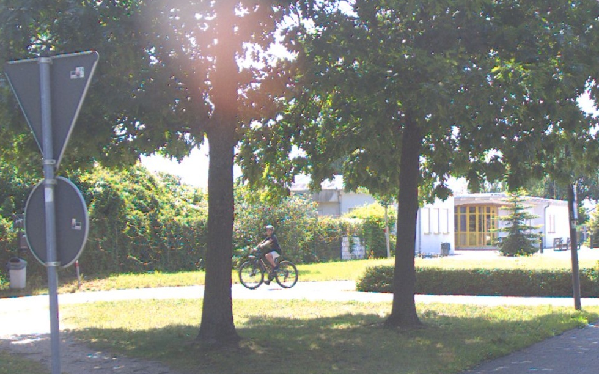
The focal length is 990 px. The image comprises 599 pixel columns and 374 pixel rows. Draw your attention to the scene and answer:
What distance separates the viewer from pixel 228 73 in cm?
1289

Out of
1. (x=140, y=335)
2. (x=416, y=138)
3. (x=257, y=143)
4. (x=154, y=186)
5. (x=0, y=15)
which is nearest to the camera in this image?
(x=0, y=15)

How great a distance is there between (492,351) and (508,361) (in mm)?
455

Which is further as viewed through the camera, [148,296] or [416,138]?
[148,296]

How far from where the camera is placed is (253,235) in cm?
3262

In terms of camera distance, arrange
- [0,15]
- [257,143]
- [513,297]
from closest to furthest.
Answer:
[0,15] → [257,143] → [513,297]

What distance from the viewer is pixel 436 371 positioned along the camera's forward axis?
11117 millimetres

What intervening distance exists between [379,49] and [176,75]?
8.99 ft

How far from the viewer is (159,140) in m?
14.6

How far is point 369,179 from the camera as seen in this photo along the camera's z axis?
16.2 m

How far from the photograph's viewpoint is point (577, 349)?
12.9m

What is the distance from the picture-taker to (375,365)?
11.7 m

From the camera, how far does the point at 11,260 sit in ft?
86.6

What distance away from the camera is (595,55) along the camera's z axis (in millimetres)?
13331

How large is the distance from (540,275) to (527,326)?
7.66 m

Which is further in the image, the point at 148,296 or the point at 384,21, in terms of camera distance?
the point at 148,296

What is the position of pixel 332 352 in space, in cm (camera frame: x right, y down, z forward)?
(41, 202, 1262)

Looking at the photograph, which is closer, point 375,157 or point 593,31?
point 593,31

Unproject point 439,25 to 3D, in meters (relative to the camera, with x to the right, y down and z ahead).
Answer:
(1.80, -1.98, 12.73)

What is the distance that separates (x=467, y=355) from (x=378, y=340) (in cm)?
188

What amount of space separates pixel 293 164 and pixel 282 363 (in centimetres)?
712

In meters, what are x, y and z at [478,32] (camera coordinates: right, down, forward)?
(2.33, -1.91, 12.80)

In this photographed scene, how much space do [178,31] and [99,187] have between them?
18.2m
